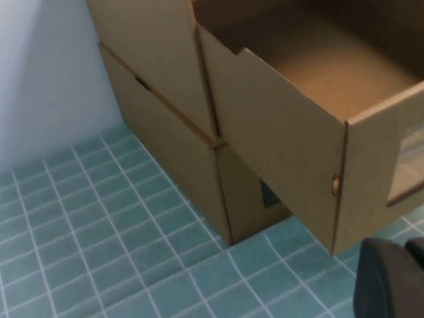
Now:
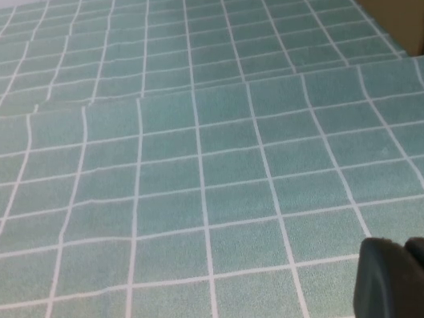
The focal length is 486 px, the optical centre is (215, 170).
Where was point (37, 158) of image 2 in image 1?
out of view
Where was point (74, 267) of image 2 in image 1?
out of view
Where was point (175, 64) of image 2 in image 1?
[33, 292]
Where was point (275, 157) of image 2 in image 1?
out of view
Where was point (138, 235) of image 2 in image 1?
out of view
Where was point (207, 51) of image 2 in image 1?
[60, 268]
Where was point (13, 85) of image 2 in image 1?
out of view
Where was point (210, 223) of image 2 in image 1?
out of view
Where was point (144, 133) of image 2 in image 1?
out of view
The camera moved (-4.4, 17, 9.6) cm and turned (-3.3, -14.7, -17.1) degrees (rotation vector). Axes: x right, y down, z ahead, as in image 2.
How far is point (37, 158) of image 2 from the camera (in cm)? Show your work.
Match in image 1: out of view, so can't triangulate
Estimated depth ≈ 41.7 cm
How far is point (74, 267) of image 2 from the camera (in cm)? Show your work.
Match in image 1: out of view, so can't triangulate
Estimated depth ≈ 31.5 cm
